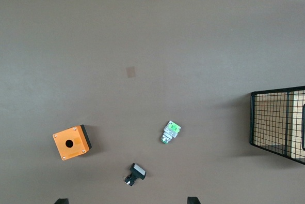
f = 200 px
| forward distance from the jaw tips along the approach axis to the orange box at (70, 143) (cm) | 38.0 |
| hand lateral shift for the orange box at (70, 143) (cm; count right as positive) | -18.4 |
